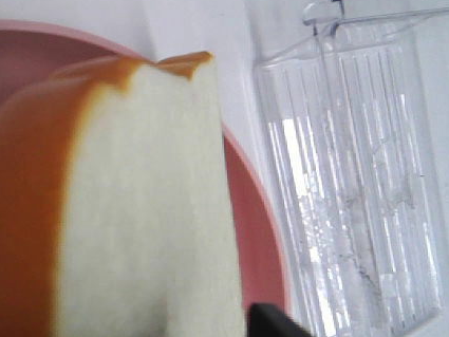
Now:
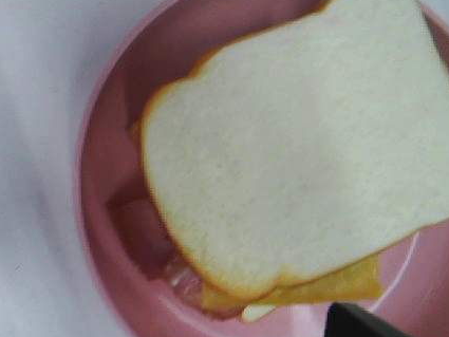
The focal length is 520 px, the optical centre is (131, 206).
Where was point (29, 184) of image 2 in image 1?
out of view
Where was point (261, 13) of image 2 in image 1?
[5, 88]
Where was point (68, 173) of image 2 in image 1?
out of view
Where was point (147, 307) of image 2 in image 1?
out of view
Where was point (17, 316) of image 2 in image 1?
out of view
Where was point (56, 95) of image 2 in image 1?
out of view
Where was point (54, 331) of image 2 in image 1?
out of view
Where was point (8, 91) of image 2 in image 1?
out of view
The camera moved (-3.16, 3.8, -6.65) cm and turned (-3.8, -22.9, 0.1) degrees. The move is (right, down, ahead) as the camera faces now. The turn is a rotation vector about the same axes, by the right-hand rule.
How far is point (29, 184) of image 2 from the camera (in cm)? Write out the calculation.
In image 1: out of view, so can't triangulate
Depth ≈ 25.2 cm
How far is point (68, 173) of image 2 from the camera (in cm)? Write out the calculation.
In image 1: out of view, so can't triangulate
Depth ≈ 25.5 cm
